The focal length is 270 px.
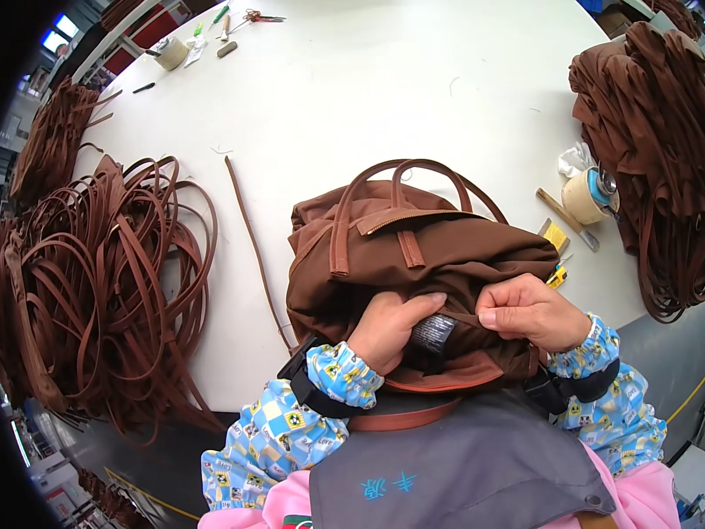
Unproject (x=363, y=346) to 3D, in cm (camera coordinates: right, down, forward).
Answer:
(0.8, 6.9, 21.9)

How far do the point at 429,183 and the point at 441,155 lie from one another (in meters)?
0.057

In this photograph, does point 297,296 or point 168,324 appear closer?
point 297,296

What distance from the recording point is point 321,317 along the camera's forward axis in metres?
0.292

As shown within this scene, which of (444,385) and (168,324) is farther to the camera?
(168,324)

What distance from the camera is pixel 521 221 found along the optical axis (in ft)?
1.233

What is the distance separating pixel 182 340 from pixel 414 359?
40.8cm

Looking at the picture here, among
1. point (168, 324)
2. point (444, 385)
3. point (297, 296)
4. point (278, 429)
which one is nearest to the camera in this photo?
point (278, 429)

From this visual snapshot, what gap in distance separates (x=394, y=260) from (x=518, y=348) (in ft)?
0.458

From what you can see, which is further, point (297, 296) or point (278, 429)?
point (297, 296)

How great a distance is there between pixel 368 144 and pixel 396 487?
18.42 inches

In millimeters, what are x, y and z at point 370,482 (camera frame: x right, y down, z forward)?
(7, 149, 140)

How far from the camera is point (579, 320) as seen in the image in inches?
6.09

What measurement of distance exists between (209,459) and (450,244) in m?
0.315

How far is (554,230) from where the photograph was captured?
0.364 metres

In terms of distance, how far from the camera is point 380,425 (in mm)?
223

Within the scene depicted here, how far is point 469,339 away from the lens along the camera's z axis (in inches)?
8.54

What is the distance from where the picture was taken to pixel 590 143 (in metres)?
0.345

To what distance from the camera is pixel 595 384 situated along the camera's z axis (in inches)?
6.01

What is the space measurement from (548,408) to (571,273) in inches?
10.87

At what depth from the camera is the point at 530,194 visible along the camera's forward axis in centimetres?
38.1

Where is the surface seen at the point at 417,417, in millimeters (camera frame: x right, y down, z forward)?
(58, 146, 222)

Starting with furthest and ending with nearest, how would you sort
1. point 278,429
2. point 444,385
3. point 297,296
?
point 297,296
point 444,385
point 278,429
